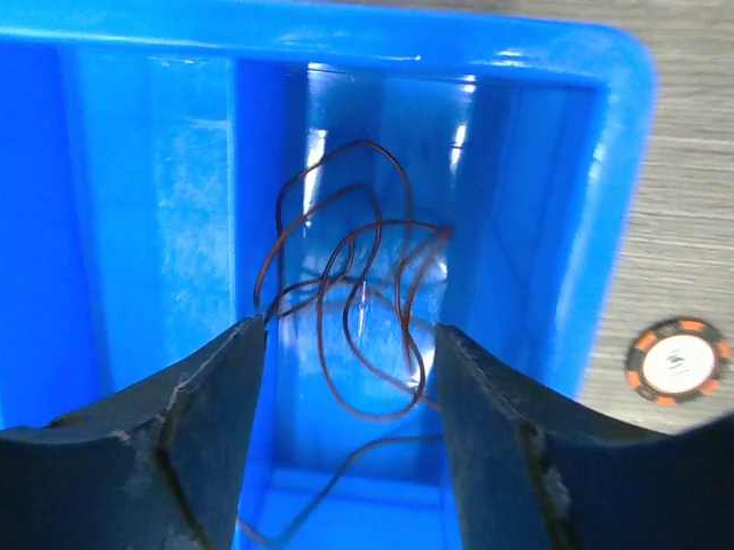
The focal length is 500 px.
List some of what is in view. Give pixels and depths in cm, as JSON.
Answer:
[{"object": "small round orange-rimmed disc", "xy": [676, 361], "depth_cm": 20.8}]

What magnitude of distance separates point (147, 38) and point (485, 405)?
97 millimetres

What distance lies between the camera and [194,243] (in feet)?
0.656

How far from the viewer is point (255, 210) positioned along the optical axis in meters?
0.178

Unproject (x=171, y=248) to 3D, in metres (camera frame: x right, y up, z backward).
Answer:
(-0.080, 0.011, -0.201)

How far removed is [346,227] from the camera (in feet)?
0.645

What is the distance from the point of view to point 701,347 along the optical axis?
20.5 cm

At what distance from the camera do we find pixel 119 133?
186mm

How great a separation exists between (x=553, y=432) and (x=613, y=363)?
167 millimetres

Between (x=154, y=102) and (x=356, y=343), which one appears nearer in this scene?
(x=154, y=102)

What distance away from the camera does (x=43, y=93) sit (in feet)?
0.563

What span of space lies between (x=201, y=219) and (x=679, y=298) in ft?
0.638

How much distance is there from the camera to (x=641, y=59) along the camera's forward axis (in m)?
0.094

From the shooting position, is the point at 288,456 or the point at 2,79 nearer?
the point at 2,79

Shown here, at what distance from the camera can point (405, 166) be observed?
0.187 m

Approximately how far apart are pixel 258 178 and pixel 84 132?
0.074 meters

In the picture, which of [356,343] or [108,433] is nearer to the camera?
[108,433]

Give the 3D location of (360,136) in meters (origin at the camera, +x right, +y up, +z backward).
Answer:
(-0.002, 0.051, -0.184)
